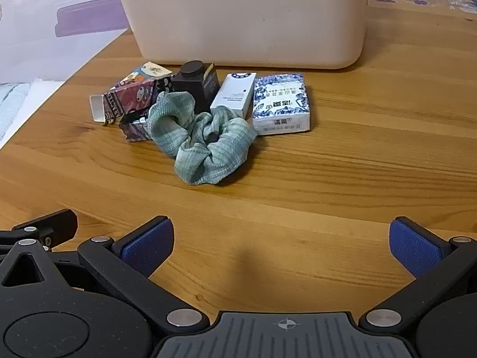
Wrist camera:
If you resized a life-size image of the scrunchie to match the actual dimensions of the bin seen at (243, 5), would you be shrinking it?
no
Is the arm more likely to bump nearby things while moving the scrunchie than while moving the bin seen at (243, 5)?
no
